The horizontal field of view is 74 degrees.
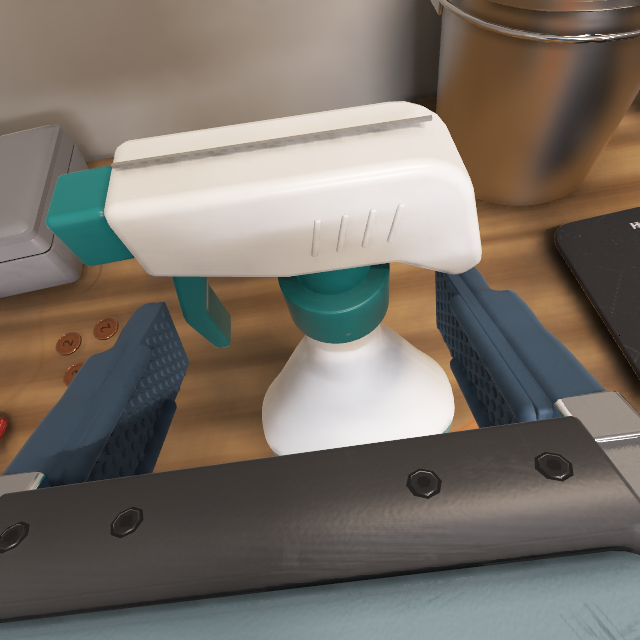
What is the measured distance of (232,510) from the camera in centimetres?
6.0

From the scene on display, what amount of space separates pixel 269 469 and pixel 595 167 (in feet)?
1.622

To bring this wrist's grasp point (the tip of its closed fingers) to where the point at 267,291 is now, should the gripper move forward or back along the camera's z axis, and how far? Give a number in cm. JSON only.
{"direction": "forward", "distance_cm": 24.8}

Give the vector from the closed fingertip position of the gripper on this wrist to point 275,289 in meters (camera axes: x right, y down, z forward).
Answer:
(-0.037, -0.026, 0.248)

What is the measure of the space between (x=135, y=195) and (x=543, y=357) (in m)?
0.091

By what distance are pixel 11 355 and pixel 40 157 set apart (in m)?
0.197

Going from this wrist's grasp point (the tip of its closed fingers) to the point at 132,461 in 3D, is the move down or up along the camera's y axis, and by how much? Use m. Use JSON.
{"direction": "down", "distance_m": 0.040}

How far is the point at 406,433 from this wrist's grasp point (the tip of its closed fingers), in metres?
0.088

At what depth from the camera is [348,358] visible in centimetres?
14.7

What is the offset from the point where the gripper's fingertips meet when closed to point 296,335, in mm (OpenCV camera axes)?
(-15, 16, 220)

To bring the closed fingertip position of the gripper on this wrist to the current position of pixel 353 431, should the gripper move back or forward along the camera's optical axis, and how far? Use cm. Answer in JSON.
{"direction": "forward", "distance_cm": 4.1}

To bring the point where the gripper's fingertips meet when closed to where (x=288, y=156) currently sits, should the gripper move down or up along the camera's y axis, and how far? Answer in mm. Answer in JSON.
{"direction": "up", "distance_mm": 31}

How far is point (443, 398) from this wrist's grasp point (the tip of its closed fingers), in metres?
0.093

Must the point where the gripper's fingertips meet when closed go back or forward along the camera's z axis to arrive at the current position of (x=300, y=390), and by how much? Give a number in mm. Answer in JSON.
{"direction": "forward", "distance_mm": 22}

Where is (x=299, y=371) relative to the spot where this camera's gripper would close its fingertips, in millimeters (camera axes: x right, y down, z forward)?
(-3, 24, 20)

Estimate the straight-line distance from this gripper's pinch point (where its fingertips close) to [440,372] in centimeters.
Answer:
9.4

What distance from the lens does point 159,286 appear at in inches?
16.62

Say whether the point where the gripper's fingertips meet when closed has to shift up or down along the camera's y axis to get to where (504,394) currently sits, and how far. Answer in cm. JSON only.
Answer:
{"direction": "down", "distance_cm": 1.8}

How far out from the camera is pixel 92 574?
2.19 inches

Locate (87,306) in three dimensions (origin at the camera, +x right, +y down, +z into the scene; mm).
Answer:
(-232, -13, 421)
